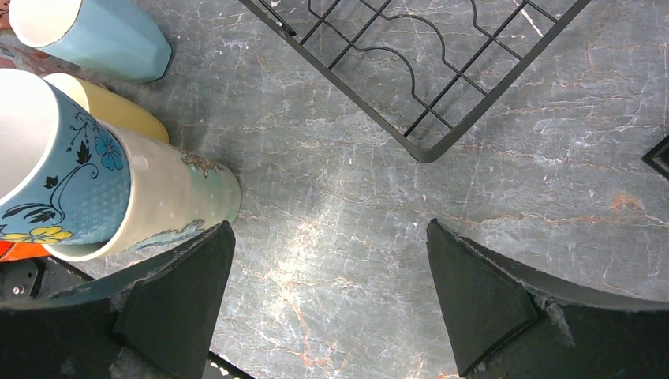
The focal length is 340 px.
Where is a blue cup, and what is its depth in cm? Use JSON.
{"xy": [63, 166], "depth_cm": 15.8}
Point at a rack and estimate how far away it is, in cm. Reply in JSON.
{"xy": [347, 47], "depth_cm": 29.7}
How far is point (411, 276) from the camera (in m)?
0.289
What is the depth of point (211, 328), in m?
0.123
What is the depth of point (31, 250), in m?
0.329
